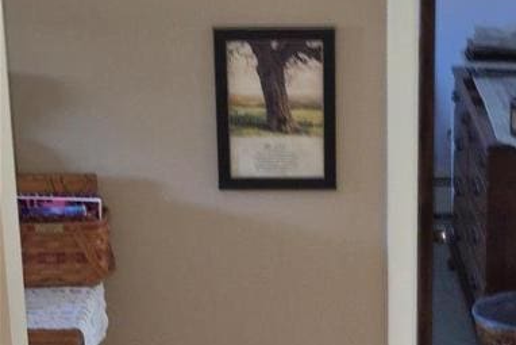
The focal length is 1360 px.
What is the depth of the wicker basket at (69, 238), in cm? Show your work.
Edge pixels: (65, 173), (65, 286)
Actual span ≈ 23.2 cm
Span in pixels = 286 − 173 = 113 px
Depth = focal length × actual span / span in pixels = 1360 × 23.2 / 113 = 279.2 cm
